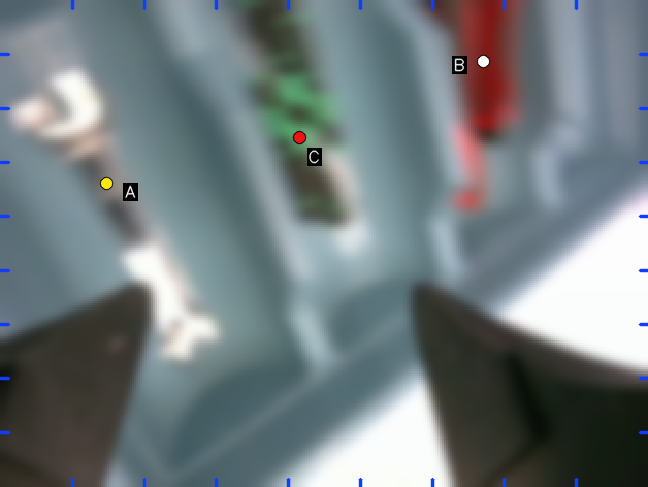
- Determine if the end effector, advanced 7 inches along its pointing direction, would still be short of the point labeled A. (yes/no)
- no
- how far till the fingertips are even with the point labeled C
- 6.0 inches
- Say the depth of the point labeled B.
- 12.1 inches
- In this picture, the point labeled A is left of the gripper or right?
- left
